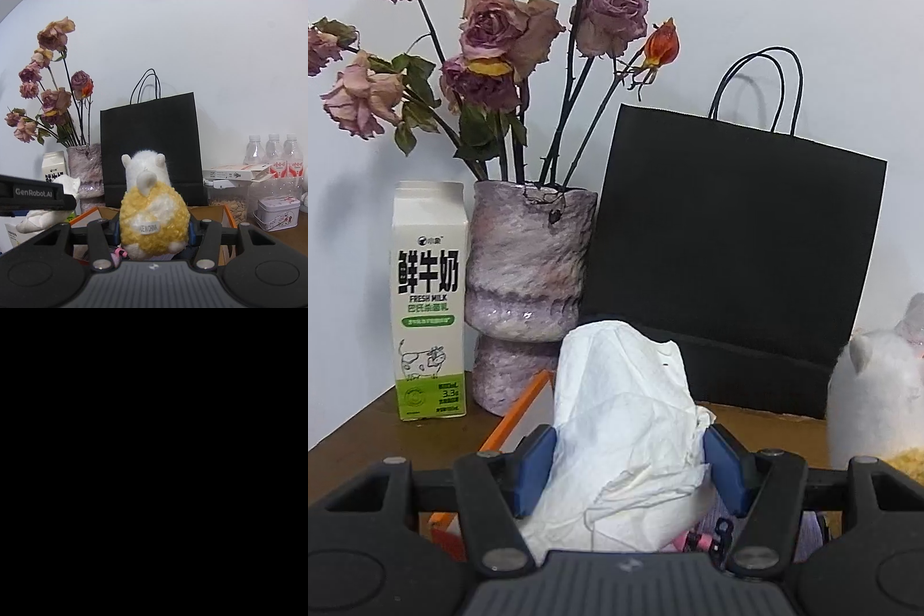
| depth of the crumpled white tissue at pixel 629,433 | 14.1 cm |
| camera depth of the black paper bag at pixel 732,256 | 36.7 cm |
| depth of the spot at pixel 766,71 | 41.9 cm |
| the wooden table at pixel 347,451 depth (from camera) | 32.2 cm |
| farther-by the spot at pixel 544,105 vs the spot at pixel 798,196 | 12.4 cm |
| closer: the spot at pixel 672,9 or the spot at pixel 869,539 | the spot at pixel 869,539 |
